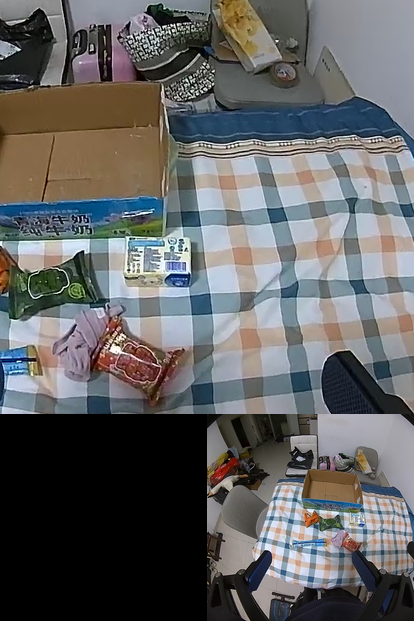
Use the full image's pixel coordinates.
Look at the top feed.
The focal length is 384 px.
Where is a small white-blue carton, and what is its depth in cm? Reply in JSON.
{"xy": [158, 261], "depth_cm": 52.2}
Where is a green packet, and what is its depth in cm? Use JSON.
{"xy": [52, 285], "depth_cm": 50.3}
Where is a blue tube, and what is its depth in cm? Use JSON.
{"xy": [17, 360], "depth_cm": 46.9}
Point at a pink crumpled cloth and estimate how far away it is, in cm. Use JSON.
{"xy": [83, 341], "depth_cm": 47.2}
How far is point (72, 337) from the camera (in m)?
0.475
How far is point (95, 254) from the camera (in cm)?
56.8
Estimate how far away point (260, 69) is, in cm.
125.3
